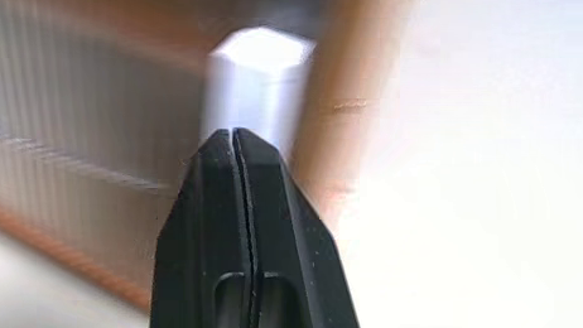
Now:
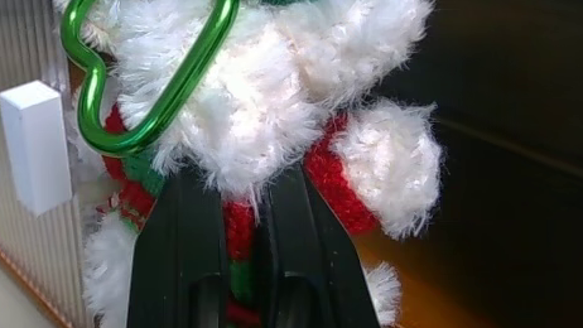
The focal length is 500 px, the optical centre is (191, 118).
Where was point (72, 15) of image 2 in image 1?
moved
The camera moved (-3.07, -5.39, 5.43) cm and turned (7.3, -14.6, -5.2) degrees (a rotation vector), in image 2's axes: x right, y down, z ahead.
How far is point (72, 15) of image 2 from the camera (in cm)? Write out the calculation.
In image 1: it moved, so can't triangulate
Estimated depth ≈ 10.4 cm
